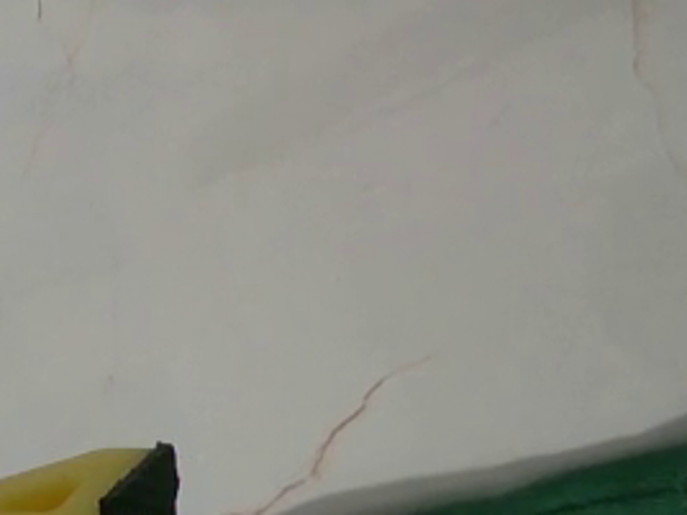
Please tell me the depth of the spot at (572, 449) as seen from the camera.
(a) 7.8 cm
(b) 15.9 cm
b
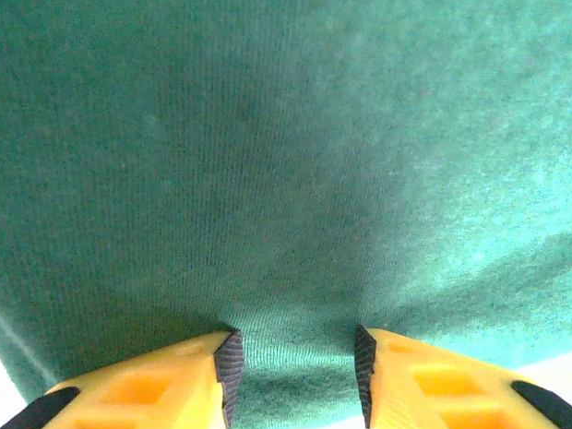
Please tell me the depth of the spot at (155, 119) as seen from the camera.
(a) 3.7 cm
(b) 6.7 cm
b
